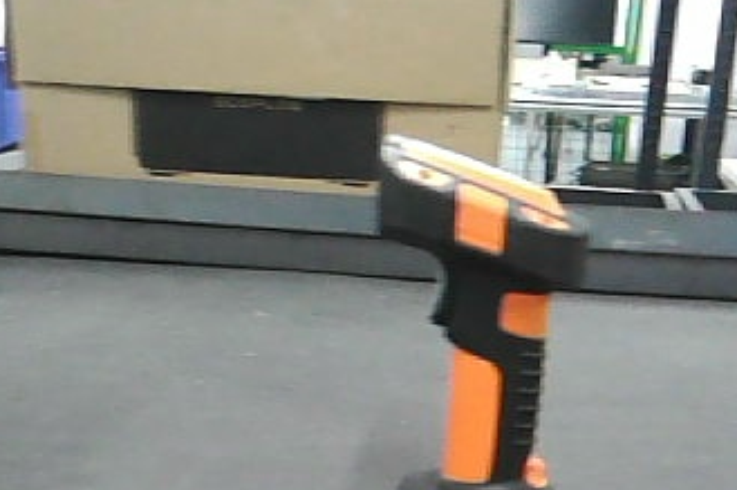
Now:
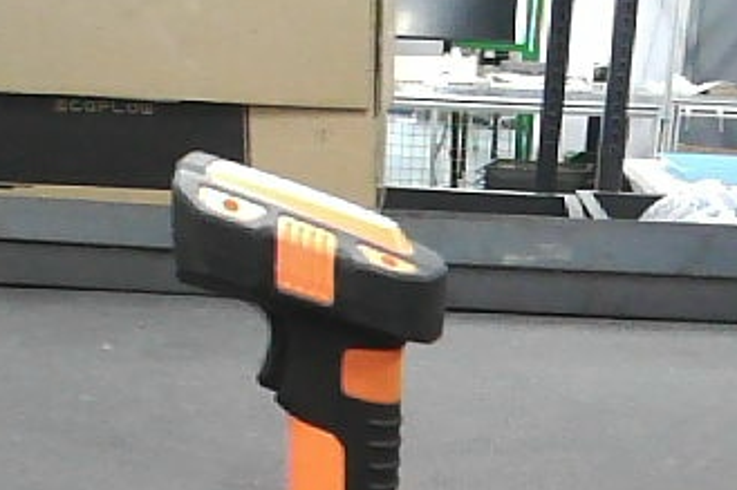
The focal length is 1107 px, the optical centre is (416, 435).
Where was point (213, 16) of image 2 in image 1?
[353, 13]
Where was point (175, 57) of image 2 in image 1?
[315, 52]
